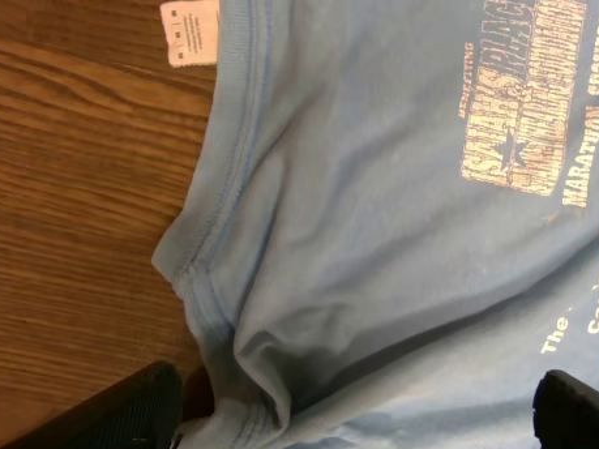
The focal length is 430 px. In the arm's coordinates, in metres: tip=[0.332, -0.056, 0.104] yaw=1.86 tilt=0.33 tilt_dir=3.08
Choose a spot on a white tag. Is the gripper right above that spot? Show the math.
White tag: pixel (196, 51)
Spot straight below the gripper: (331, 272)
Gap right in the image ≈ -0.060 m
Gap up in the image ≈ 0.100 m
Image right, in the arm's axes = (cos(yaw), sin(yaw)) = (cos(1.86), sin(1.86)) = (-0.285, 0.958)
Image up, in the arm's axes = (-sin(yaw), cos(yaw)) = (-0.958, -0.285)
Move = gap right × image right + gap up × image up = -0.060 × (-0.285, 0.958) + 0.100 × (-0.958, -0.285) = (-0.079, -0.086) m
New position = tip + move = (0.332, -0.056) + (-0.079, -0.086) = (0.253, -0.142) m
Length of the move = √((-0.079)² + (-0.086)²) = 0.117 m
Lined up (within 0.02 m)? 0.117 ≥ 0.02, so no
